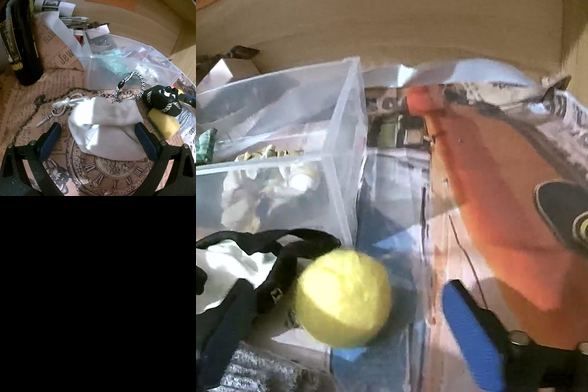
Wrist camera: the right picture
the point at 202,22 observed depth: 25.6cm
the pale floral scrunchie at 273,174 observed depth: 12.2cm
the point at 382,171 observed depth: 22.3cm
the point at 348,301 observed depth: 10.5cm
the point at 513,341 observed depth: 6.8cm
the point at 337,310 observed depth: 10.3cm
